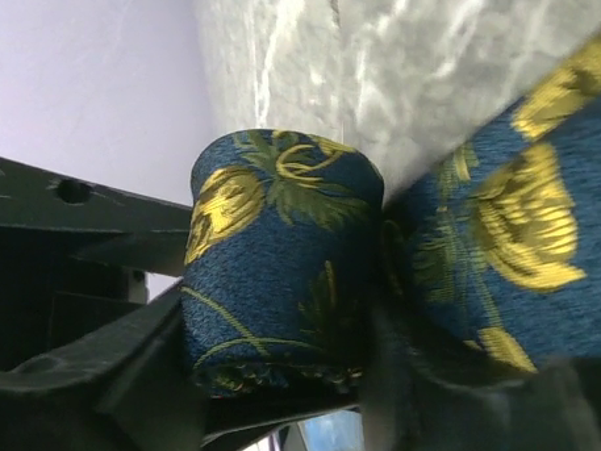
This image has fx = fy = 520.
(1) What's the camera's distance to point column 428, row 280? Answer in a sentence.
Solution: The depth is 0.099 meters.
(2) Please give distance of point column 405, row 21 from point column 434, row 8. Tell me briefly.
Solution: About 0.012 meters apart.
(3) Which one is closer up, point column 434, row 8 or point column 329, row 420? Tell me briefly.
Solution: Point column 434, row 8, I think.
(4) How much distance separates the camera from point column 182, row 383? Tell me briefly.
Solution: 0.108 meters from the camera.
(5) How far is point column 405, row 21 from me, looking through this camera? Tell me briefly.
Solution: Estimated at 0.103 meters.
